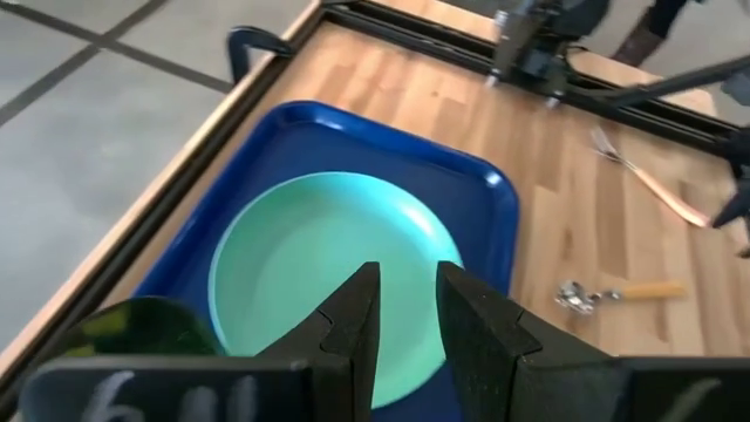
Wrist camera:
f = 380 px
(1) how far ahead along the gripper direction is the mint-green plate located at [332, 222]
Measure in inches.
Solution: Roughly 12.6 inches ahead of the tips.
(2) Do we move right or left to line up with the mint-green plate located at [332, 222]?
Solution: From what I can see, left.
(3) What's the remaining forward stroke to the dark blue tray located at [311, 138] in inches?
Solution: 16.9 inches more.
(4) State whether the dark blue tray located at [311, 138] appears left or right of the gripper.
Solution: Left, judging by the image.
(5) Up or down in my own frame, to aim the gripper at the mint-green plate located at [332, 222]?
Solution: Shift down.
